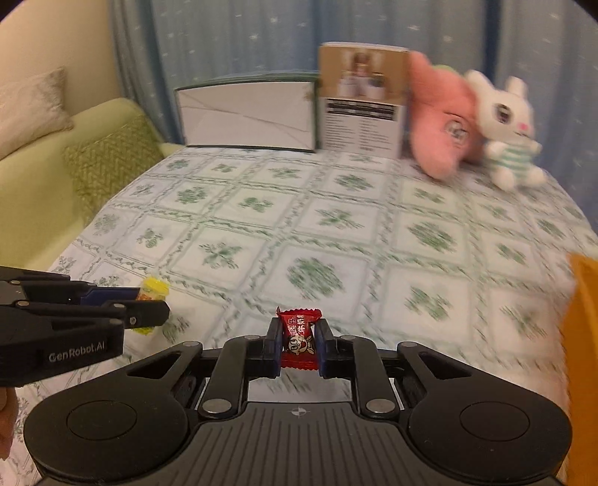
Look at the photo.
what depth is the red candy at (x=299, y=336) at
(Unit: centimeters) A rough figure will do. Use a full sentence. In camera coordinates, the red candy at (x=299, y=336) has a depth of 13 cm.
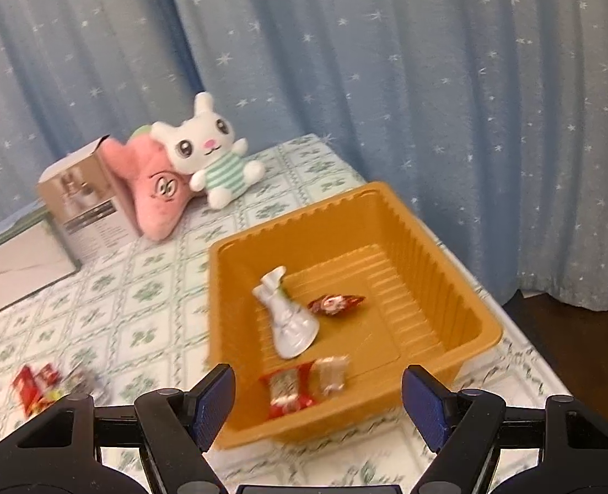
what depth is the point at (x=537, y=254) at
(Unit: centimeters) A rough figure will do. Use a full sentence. In camera coordinates, the point at (x=537, y=254) has a depth of 112 cm.
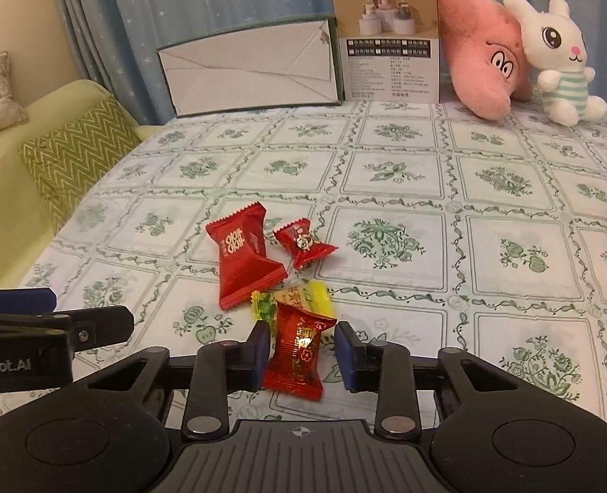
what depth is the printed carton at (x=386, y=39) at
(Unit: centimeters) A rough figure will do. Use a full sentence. In camera coordinates, the printed carton at (x=386, y=39) has a depth of 36 cm.
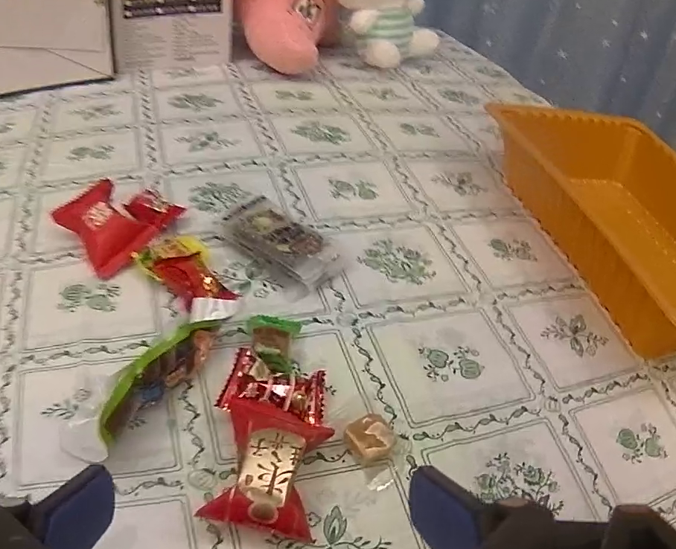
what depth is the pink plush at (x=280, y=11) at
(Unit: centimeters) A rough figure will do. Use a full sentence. In camera coordinates, the pink plush at (x=280, y=11) has a depth of 58 cm.
